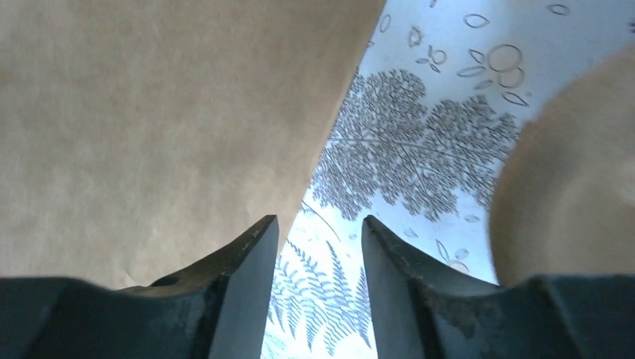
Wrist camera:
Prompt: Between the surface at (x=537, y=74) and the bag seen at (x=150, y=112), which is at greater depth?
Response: The bag seen at (x=150, y=112).

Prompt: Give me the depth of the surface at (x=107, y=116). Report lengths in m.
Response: 0.156 metres.

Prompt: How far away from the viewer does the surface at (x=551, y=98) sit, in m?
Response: 0.114 metres.

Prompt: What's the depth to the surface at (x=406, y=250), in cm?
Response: 9.9 centimetres.

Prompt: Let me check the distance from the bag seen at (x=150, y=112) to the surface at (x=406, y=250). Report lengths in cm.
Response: 13.8 centimetres.

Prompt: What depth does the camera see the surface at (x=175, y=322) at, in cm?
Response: 4.9 centimetres.

